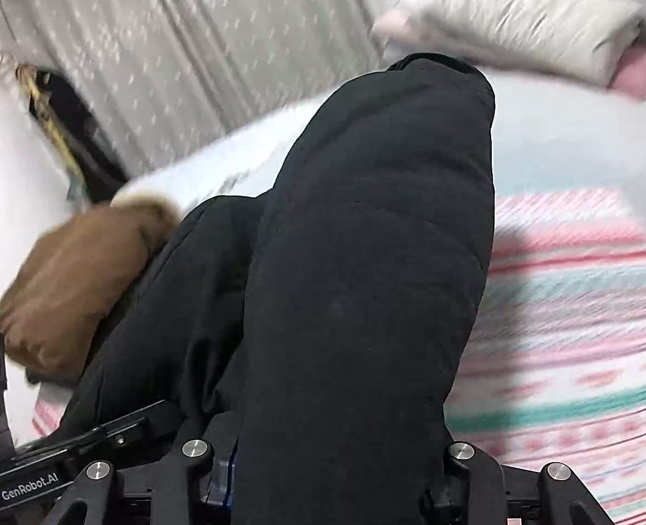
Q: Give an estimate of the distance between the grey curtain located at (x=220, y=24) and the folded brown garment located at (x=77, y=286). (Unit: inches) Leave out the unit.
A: 84.5
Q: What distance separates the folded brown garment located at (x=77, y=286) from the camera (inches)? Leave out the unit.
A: 14.3
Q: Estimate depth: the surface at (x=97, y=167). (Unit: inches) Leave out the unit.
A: 65.6
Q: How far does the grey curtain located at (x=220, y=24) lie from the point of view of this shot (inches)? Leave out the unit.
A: 68.1
